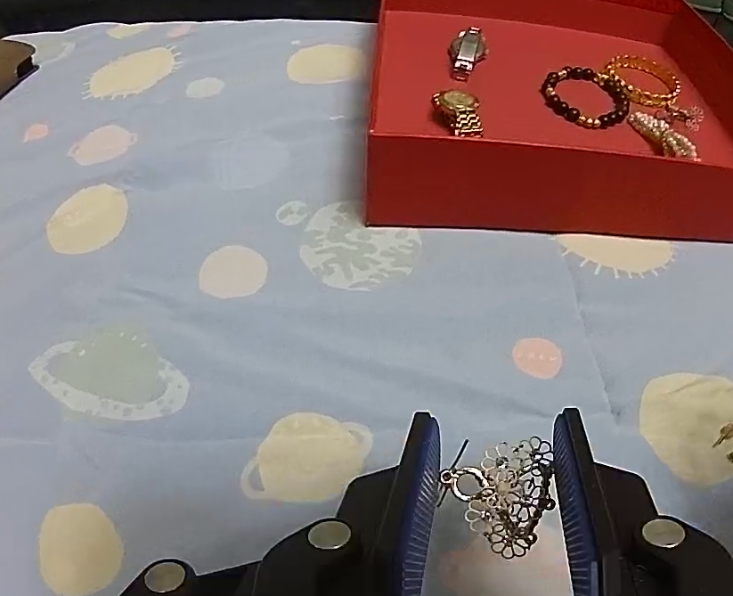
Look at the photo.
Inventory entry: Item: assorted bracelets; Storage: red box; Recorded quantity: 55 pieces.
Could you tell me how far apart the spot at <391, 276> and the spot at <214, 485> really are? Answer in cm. 10.7 centimetres
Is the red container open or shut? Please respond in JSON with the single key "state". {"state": "open"}
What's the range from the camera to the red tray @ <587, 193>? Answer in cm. 21.8 centimetres
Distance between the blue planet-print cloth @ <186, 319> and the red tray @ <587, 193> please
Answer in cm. 17.3 centimetres
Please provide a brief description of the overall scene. A gripper with two dark jaws is positioned around a piece of metallic jewellery with flower-shaped links, above a pale blue fabric printed with planets. Beyond it, a red container holds two watches and several bracelets or similar pieces of jewellery.
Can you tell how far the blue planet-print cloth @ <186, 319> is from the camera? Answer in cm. 21.1 centimetres
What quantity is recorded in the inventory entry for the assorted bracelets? 55 pieces
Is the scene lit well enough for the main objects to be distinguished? Yes, it is adequately lit.
